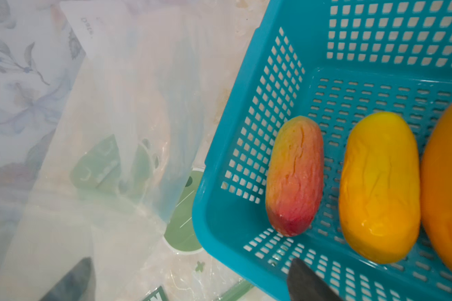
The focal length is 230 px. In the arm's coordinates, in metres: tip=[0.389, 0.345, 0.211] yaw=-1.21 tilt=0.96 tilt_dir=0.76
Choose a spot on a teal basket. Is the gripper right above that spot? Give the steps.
Teal basket: pixel (229, 175)
Where the gripper would land: (255, 263)
Error right in the image: about -0.023 m
Error up in the image: about 0.069 m
Image right, in the arm's axes = (cos(yaw), sin(yaw)) = (cos(-1.21), sin(-1.21)) = (0.353, -0.936)
Image up, in the arm's axes = (-sin(yaw), cos(yaw)) = (0.936, 0.353)
Move = error right * image right + error up * image up = -0.023 * (0.353, -0.936) + 0.069 * (0.936, 0.353) = (0.056, 0.046) m
Target = tip + move = (0.389, 0.345) + (0.056, 0.046) = (0.445, 0.391) m
Length of the move = sqrt(0.056^2 + 0.046^2) = 0.072 m
Lined up (within 0.02 m)? 0.072 >= 0.02, so no
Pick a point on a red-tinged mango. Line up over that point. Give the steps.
Red-tinged mango: pixel (294, 175)
Where the gripper would land: (255, 263)
Error right in the image: about 0.031 m
Error up in the image: about 0.068 m
Image right, in the arm's axes = (cos(yaw), sin(yaw)) = (cos(-1.21), sin(-1.21)) = (0.353, -0.936)
Image up, in the arm's axes = (-sin(yaw), cos(yaw)) = (0.936, 0.353)
Move = error right * image right + error up * image up = 0.031 * (0.353, -0.936) + 0.068 * (0.936, 0.353) = (0.075, -0.005) m
Target = tip + move = (0.389, 0.345) + (0.075, -0.005) = (0.464, 0.340) m
Length of the move = sqrt(0.075^2 + (-0.005)^2) = 0.075 m
Lined up to begin with (within 0.02 m)? 0.075 >= 0.02, so no
